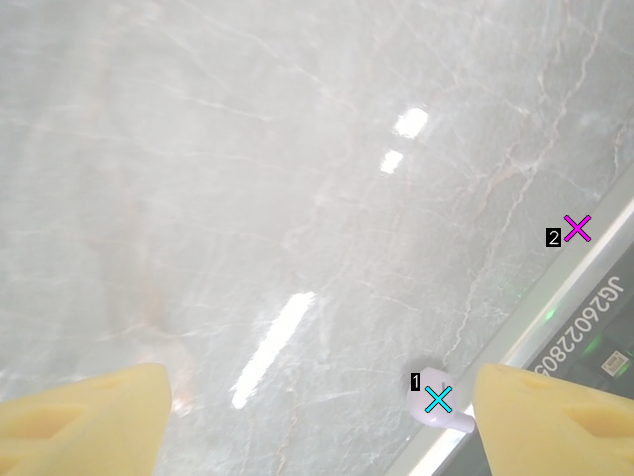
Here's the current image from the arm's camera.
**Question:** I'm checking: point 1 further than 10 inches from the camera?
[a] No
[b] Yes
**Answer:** a

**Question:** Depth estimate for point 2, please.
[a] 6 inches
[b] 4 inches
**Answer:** b

